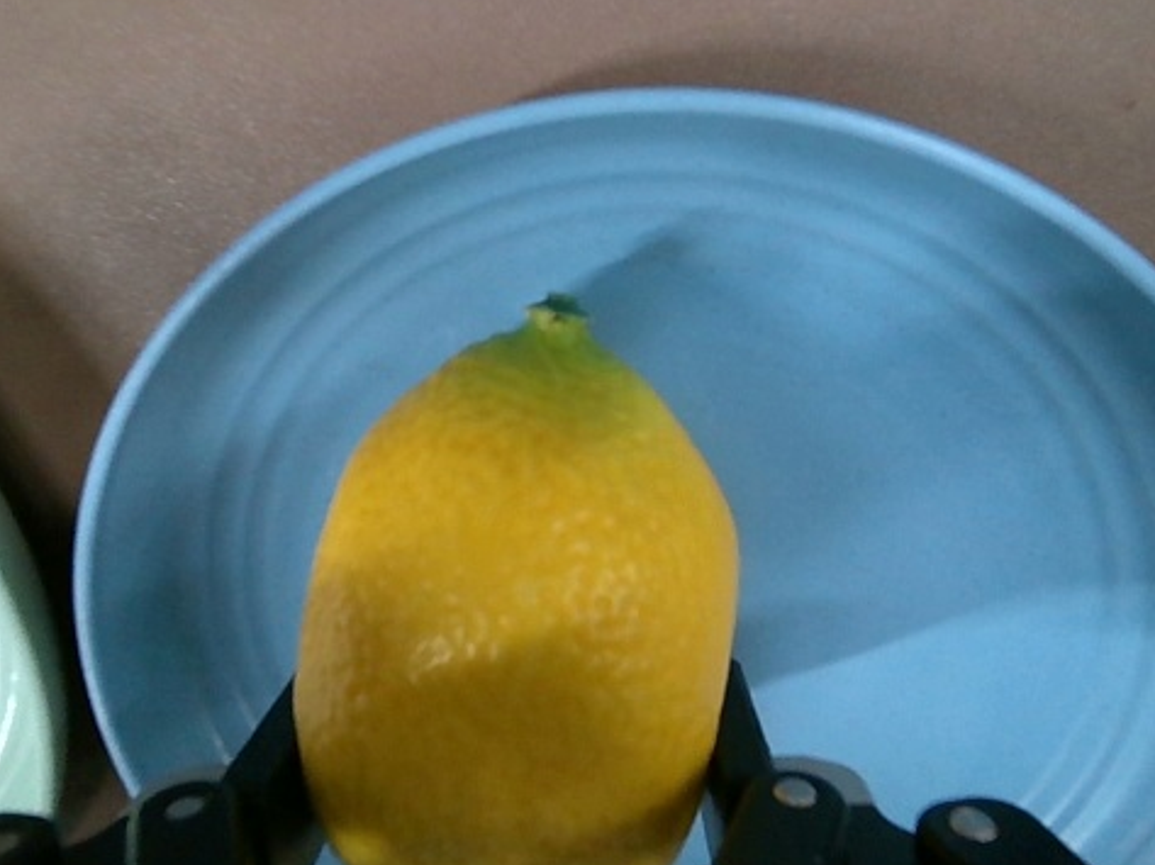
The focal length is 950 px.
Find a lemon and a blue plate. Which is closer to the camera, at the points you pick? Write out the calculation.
Lemon: pixel (522, 600), depth ~ 11.0 cm
Blue plate: pixel (1031, 588), depth ~ 15.4 cm
Compare the depths: 11.0 < 15.4
Answer: lemon
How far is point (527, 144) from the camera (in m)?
0.128
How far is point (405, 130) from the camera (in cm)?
15.0
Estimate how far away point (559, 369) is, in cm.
12.3
